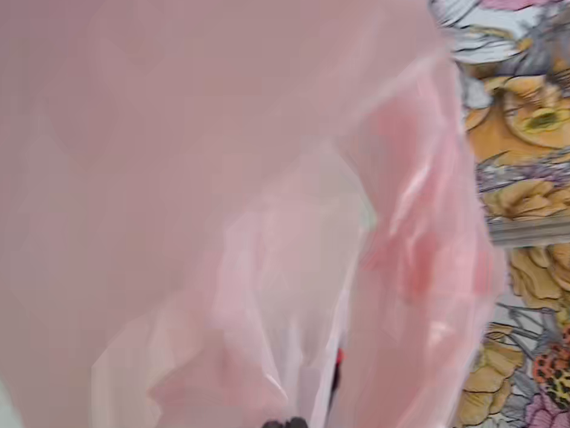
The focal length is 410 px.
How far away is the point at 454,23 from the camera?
0.455 m

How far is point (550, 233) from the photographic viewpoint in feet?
2.733

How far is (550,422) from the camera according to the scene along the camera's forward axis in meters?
0.741

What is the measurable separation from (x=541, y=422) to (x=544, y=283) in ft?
0.808

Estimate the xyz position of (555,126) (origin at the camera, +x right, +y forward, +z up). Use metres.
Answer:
(0.388, 0.582, 0.117)

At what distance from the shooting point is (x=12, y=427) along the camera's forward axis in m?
0.241

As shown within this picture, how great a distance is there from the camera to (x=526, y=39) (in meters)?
0.463

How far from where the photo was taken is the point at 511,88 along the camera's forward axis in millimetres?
530

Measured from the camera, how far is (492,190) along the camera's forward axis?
0.764 m

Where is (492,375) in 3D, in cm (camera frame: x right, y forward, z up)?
(42.0, 82.2, -30.3)

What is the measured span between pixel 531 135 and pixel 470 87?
0.491 ft

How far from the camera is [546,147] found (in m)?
0.630

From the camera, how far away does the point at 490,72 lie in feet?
1.680

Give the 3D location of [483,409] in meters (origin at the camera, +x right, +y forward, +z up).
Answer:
(0.395, 0.812, -0.364)
